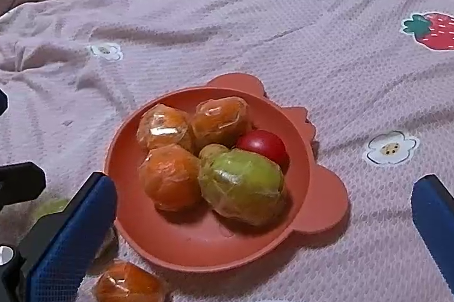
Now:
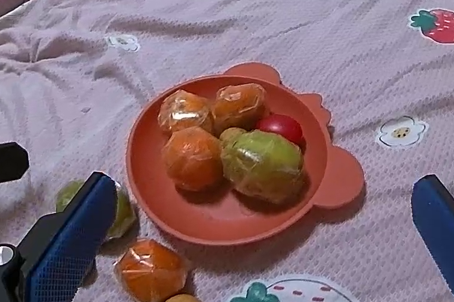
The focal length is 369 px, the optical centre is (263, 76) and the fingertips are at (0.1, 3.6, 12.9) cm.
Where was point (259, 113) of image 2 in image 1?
[240, 128]
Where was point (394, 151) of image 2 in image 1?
[382, 169]
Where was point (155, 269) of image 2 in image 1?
[130, 294]
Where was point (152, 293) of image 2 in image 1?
out of view
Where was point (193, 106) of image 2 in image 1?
[172, 121]
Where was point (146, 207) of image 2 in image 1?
[122, 228]
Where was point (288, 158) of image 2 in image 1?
[267, 180]
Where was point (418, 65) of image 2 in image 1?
[410, 75]
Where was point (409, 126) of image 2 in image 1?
[398, 142]
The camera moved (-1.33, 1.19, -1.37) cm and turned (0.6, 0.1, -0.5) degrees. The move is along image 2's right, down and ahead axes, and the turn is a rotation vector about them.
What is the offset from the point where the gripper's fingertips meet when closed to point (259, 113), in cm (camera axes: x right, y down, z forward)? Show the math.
Same point in image 1: (240, 128)
Lens distortion: small
Without the rotation = (240, 128) rotated by (-0.6, -0.1, 0.5) degrees = (239, 132)
Shift in x = 239 − 259 = -20 px
Pixels from centre = 239 − 263 = -24 px
Depth = (focal length × move right − pixels from centre × move ahead) ÷ shift = (369 × (-1.33) − (-24) × (-1.37)) ÷ (-20) = (-490.77 − 32.88) ÷ (-20) = -523.65 ÷ (-20) = 26.2 cm
Right of the camera = (x − centre x) × depth ÷ focal length = (259 − 263) × 26.2 ÷ 369 = -0.3 cm
Down from the camera = (y − centre y) × depth ÷ focal length = (113 − 76) × 26.2 ÷ 369 = 2.6 cm
Offset = (right, down, depth) − fingertips = (-0.3, 2.6, 26.2) − (0.1, 3.6, 12.9) = (-0.4, -1.0, 13.3) cm
If I closed now, would that point be between the fingertips? no
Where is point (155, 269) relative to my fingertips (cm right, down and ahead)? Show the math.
Same point in image 1: (130, 294)
Lens distortion: too large to triangulate
Depth ≈ 17.4 cm
Right of the camera ≈ -5.9 cm
Down from the camera ≈ 10.5 cm
Offset = (right, down, depth) − fingertips = (-5.9, 10.5, 17.4) − (0.1, 3.6, 12.9) = (-6.0, 6.9, 4.5) cm
If I closed now, would that point be between the fingertips? no
